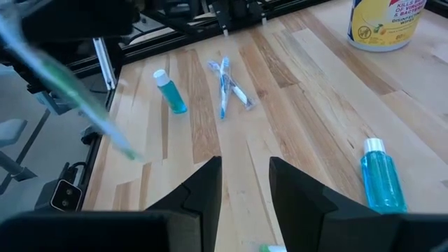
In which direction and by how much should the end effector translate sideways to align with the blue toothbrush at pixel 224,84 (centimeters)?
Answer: 1.1 cm left
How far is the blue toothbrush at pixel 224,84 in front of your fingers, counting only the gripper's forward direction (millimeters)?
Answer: 360 mm
